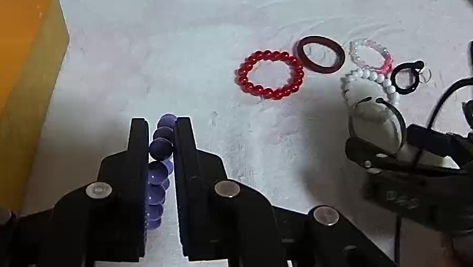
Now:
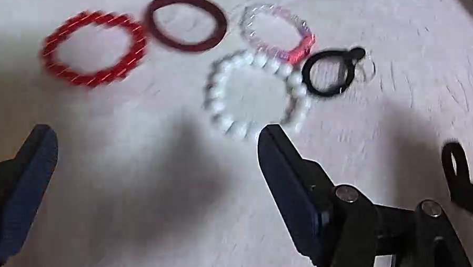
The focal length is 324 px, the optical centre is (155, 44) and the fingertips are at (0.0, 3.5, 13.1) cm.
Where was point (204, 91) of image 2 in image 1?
[342, 94]
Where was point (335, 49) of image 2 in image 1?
[406, 63]
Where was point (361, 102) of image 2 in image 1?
[425, 95]
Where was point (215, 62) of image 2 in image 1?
[343, 77]
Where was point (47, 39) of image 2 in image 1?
[239, 71]
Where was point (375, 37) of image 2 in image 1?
[426, 54]
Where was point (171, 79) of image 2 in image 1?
[322, 89]
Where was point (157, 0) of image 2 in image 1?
[301, 41]
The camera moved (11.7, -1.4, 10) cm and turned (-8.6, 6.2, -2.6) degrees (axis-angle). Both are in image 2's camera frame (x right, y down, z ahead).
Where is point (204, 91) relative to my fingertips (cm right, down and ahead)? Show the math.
Same point in image 1: (342, 94)
Lens distortion: too large to triangulate
Estimated depth ≈ 19.0 cm
Right of the camera = (x - centre x) * depth / focal length = (204 - 155) * 19.0 / 324 = 2.9 cm
Down from the camera = (y - centre y) * depth / focal length = (91 - 44) * 19.0 / 324 = 2.8 cm
From the fingertips = (right, down, depth) - fingertips = (2.9, 2.8, 19.0) - (0.0, 3.5, 13.1) = (2.9, -0.7, 5.9) cm
Between the fingers? no
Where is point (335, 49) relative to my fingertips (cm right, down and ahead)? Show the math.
Same point in image 1: (406, 63)
Lens distortion: too large to triangulate
Estimated depth ≈ 21.4 cm
Right of the camera ≈ 13.4 cm
Down from the camera ≈ 0.4 cm
From the fingertips = (right, down, depth) - fingertips = (13.4, 0.4, 21.4) - (0.0, 3.5, 13.1) = (13.4, -3.1, 8.3) cm
Between the fingers? no
